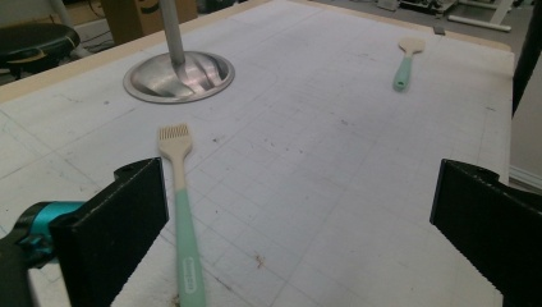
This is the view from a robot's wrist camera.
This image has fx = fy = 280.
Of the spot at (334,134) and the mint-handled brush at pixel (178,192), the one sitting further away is the spot at (334,134).
